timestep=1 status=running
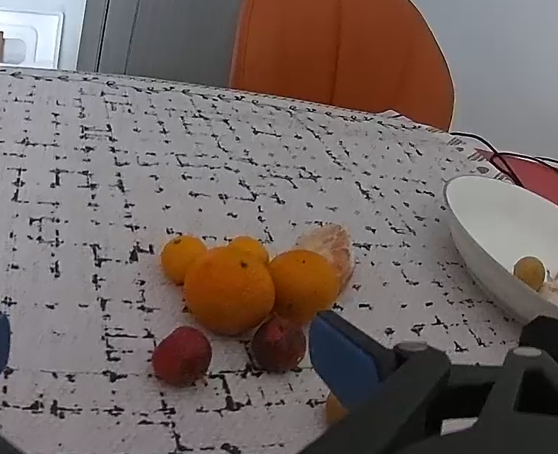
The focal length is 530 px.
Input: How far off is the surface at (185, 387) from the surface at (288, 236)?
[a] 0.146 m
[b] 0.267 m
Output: [a]
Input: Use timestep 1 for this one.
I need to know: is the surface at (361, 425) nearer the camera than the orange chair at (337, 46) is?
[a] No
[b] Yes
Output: [b]
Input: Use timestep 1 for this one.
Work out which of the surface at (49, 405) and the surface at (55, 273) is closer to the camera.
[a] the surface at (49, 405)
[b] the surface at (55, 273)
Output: [a]
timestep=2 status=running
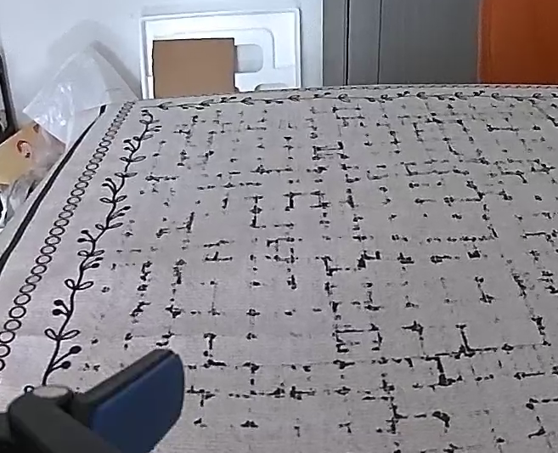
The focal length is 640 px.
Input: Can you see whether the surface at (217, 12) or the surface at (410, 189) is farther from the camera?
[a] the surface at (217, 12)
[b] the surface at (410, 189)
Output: [a]
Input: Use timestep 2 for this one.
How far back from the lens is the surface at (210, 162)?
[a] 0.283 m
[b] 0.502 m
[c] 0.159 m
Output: [b]
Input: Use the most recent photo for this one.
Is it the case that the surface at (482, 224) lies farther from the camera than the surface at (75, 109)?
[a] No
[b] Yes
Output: [a]
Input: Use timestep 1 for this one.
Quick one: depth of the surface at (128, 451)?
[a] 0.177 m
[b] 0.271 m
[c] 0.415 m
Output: [a]
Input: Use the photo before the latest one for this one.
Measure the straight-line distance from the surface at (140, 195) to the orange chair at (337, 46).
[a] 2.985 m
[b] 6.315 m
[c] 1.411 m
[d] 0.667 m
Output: [d]
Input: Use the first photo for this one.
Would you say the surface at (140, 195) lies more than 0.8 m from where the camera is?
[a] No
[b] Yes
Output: [a]
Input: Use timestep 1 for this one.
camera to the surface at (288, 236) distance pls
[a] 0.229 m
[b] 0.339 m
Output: [b]
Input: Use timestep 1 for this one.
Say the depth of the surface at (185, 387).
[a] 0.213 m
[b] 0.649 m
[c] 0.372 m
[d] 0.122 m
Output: [a]
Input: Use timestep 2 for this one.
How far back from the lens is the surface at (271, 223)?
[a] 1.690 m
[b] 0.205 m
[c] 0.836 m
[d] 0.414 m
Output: [d]
